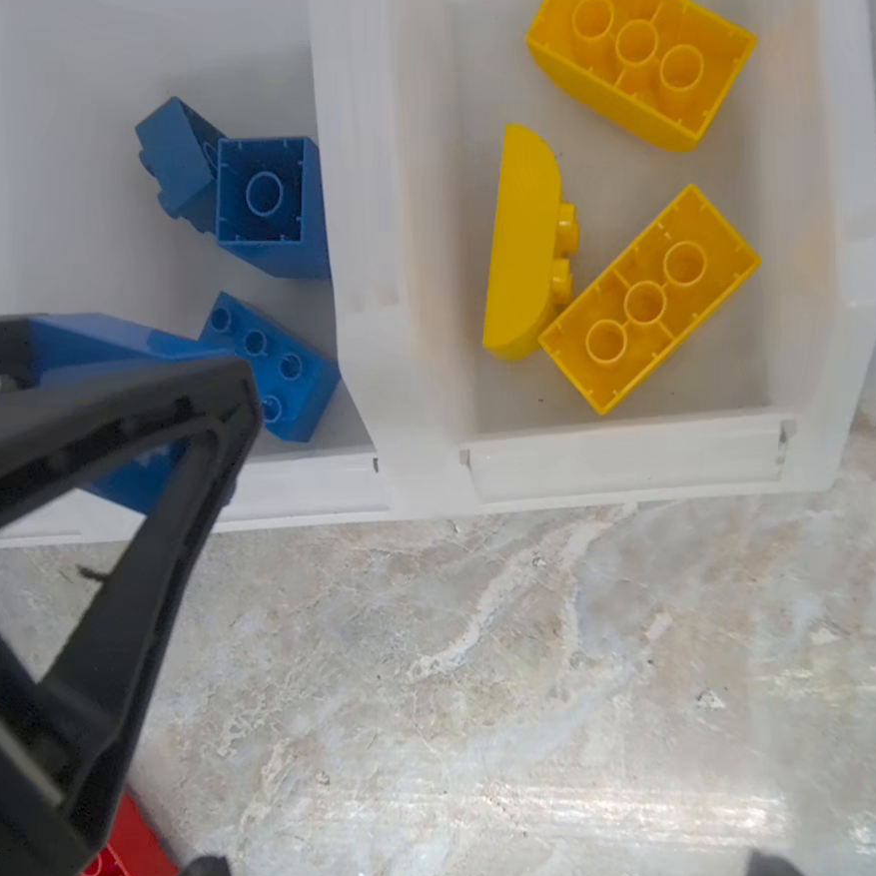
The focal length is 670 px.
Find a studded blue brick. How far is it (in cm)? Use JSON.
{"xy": [295, 376], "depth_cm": 24.2}
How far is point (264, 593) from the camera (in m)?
0.274
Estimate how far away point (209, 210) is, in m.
0.244
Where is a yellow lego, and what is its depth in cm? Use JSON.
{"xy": [688, 259], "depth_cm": 21.2}
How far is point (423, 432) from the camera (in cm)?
19.4
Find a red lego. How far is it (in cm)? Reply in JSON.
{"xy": [129, 871], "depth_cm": 26.8}
